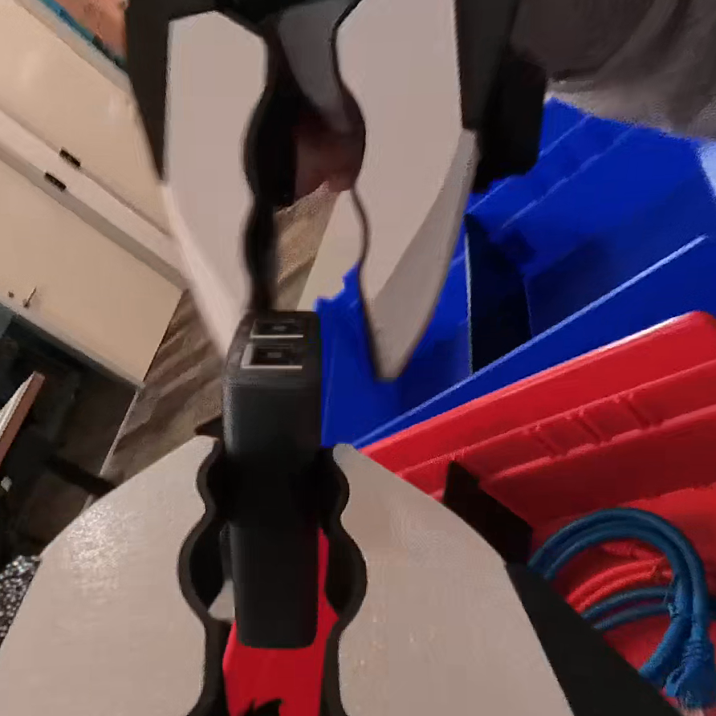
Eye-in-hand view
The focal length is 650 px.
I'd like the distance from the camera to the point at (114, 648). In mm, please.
70
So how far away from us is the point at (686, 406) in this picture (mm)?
316
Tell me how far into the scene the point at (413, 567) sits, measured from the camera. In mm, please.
91
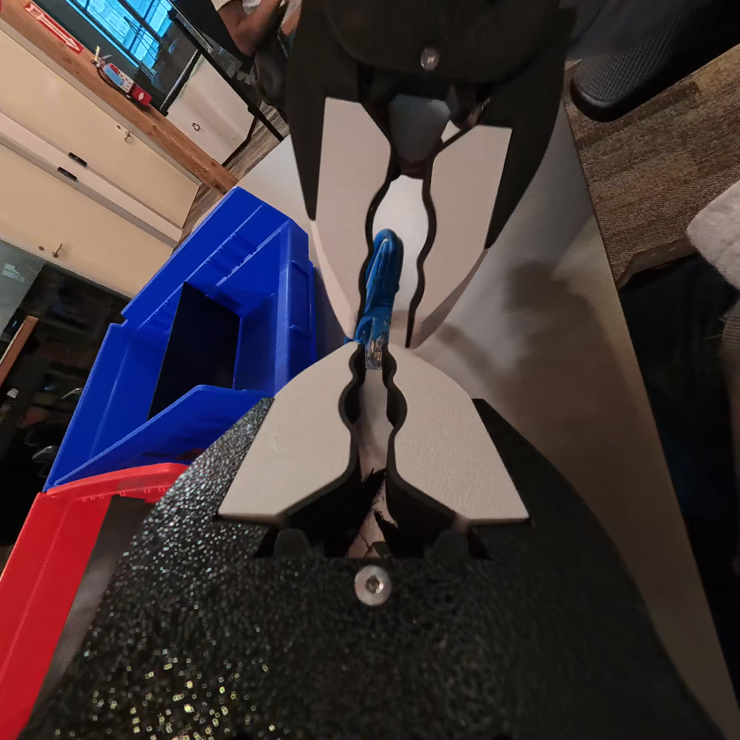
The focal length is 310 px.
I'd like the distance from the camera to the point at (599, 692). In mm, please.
40
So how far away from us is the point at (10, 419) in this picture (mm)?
1209
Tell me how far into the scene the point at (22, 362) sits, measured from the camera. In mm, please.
1274
